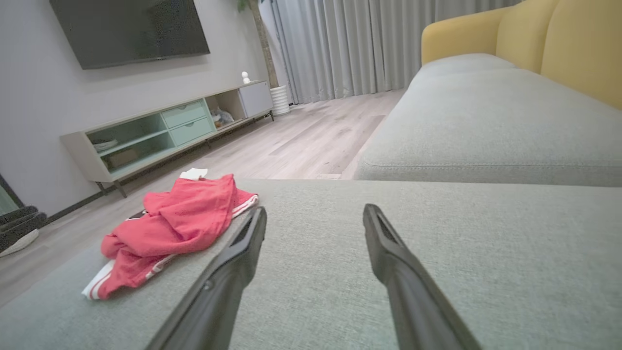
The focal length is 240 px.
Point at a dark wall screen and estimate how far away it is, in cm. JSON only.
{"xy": [131, 29], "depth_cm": 187.7}
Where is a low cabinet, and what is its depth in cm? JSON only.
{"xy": [160, 131], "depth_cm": 196.3}
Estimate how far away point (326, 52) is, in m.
3.469
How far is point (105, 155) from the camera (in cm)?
167.8
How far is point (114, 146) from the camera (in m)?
1.769
